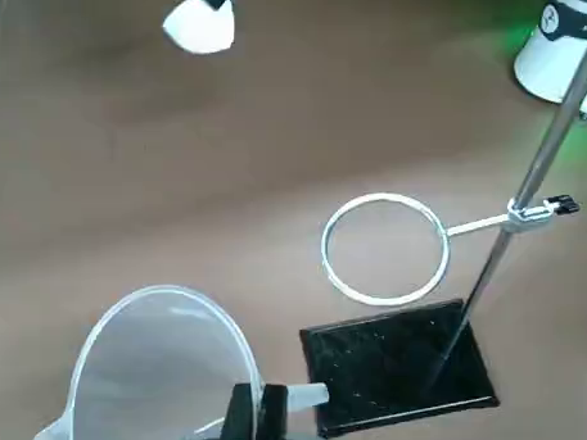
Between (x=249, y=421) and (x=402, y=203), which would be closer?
(x=249, y=421)

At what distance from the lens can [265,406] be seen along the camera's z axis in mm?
133

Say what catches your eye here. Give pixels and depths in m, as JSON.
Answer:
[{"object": "funnel", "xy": [159, 364], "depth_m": 0.205}]

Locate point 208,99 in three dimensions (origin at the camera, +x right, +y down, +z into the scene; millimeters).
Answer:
(-145, -205, 860)

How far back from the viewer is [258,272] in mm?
677

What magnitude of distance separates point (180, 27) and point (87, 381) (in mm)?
370

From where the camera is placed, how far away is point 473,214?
27.21 inches

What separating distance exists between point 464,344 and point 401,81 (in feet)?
1.485

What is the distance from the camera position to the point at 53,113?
2.899ft

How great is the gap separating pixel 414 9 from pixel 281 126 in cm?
35.2

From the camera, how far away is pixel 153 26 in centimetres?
98.1

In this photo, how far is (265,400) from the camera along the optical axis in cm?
13.6

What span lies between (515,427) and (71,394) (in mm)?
512

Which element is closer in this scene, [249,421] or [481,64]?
[249,421]

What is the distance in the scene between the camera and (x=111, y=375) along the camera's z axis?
0.648ft

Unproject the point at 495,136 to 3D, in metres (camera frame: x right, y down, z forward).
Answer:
(0.303, -0.125, 0.758)

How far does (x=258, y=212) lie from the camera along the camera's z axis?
0.729 meters

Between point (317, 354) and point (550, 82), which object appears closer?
point (317, 354)
